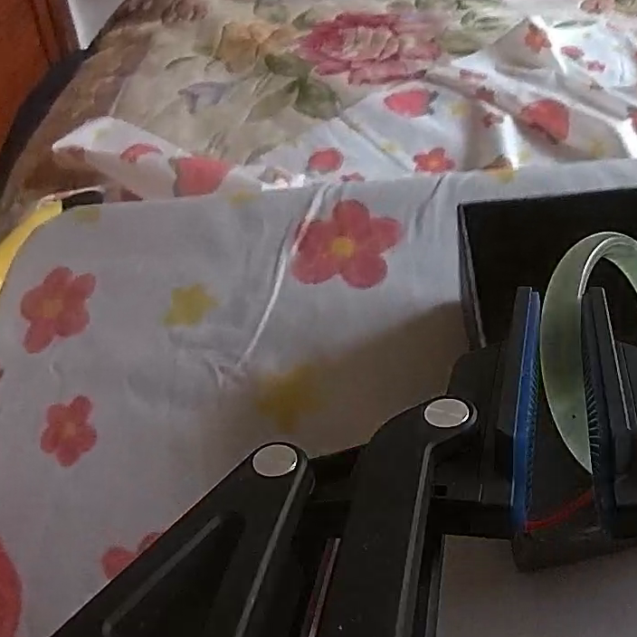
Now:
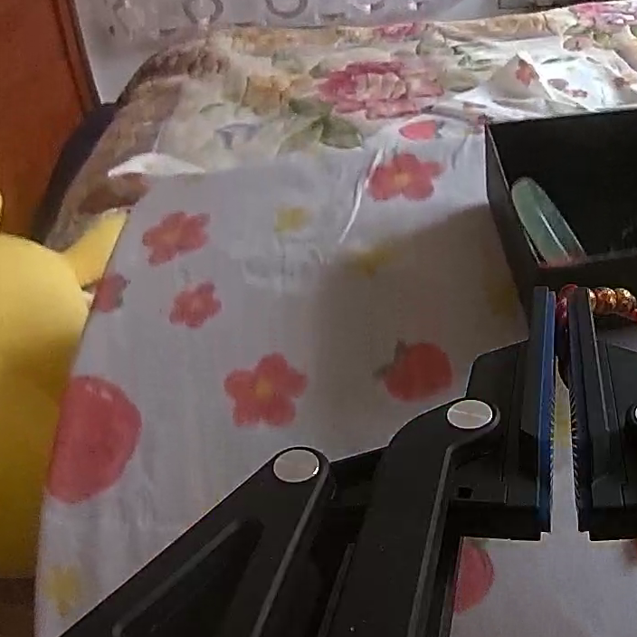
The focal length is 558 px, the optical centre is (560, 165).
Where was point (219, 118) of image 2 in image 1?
[186, 76]
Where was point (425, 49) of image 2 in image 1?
[426, 1]
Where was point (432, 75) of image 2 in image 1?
[430, 33]
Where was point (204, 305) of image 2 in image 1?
[79, 432]
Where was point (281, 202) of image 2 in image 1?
[181, 270]
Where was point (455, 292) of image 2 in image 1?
hidden
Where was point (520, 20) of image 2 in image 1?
out of view
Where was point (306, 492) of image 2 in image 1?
on the gripper
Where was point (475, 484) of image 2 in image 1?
on the gripper
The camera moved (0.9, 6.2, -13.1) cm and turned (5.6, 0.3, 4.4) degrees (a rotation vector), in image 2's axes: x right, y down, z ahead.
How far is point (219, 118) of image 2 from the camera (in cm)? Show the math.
Same point in image 1: (186, 76)
Lens distortion: too large to triangulate
Depth ≈ 89.6 cm
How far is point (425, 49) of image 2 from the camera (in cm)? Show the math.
Same point in image 1: (426, 1)
Lens distortion: too large to triangulate
Depth ≈ 124.4 cm
